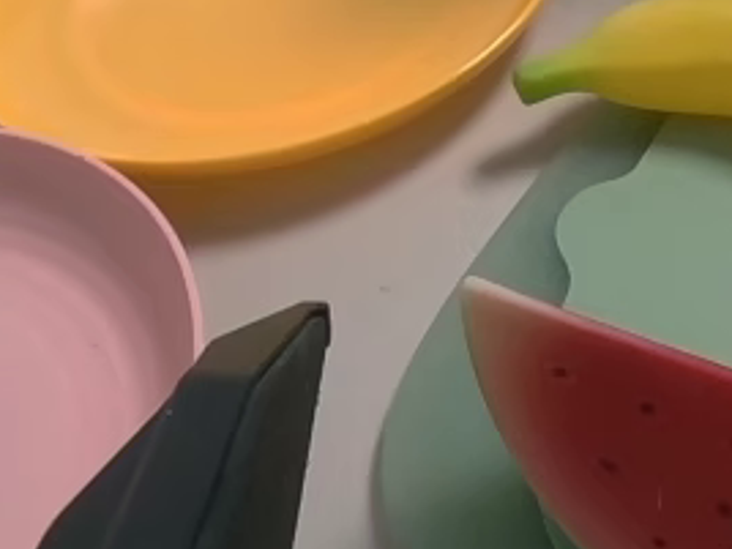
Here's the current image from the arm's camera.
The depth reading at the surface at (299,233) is 0.309 m.
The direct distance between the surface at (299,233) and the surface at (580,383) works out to 0.145 m.
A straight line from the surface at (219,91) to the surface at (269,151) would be 0.051 m long.
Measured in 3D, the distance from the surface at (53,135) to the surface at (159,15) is 0.067 m.
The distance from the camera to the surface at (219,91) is 0.349 m.
